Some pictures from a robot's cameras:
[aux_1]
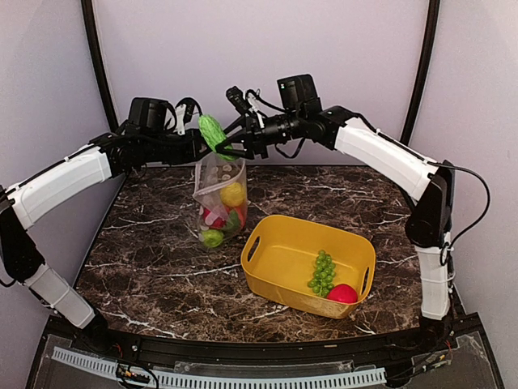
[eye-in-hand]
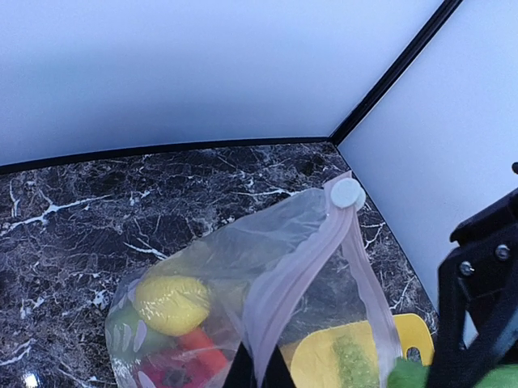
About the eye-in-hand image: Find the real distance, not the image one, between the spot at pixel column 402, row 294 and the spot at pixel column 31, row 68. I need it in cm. around 85.3cm
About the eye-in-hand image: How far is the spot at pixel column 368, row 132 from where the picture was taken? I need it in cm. around 79.3cm
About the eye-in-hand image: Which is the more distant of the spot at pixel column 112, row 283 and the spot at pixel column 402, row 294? the spot at pixel column 402, row 294
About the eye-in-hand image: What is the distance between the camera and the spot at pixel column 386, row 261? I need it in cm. around 62.6cm
